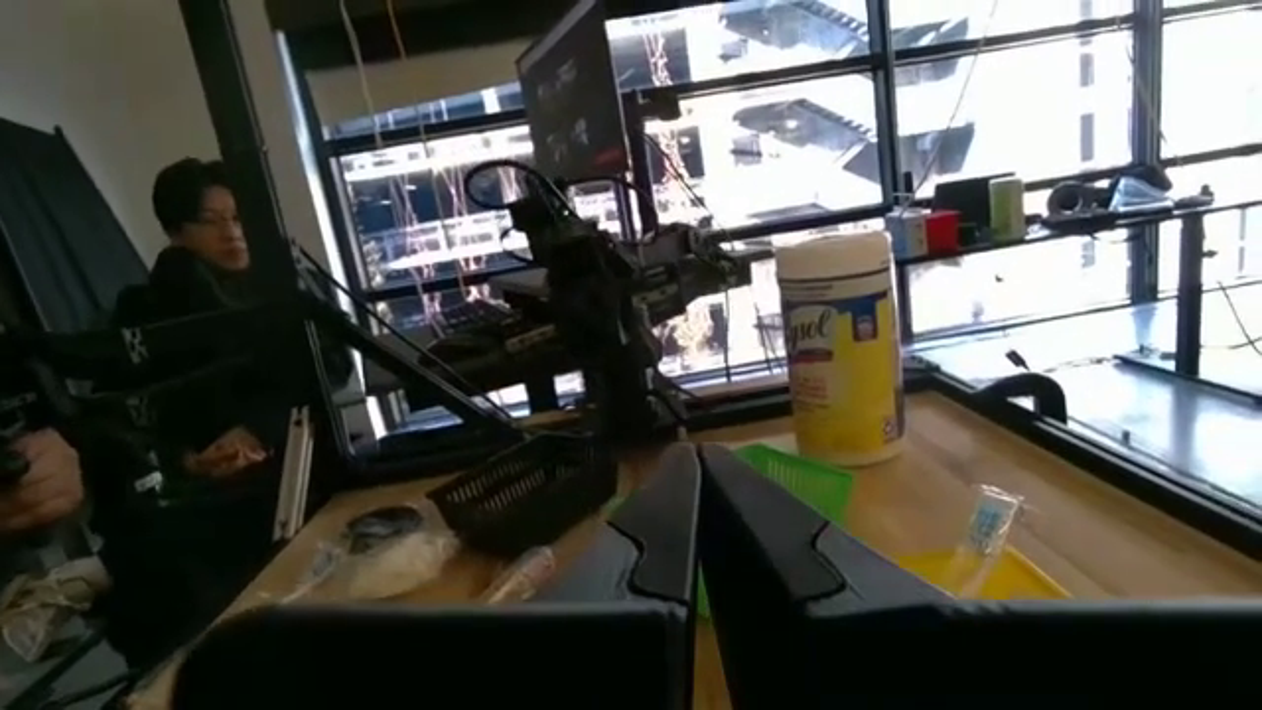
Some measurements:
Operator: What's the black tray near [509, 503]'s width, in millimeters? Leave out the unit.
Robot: 154
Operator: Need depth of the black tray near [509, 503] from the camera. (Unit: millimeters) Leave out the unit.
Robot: 586
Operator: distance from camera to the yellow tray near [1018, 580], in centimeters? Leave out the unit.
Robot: 32.9
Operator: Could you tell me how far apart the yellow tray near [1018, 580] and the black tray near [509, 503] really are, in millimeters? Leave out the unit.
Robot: 408
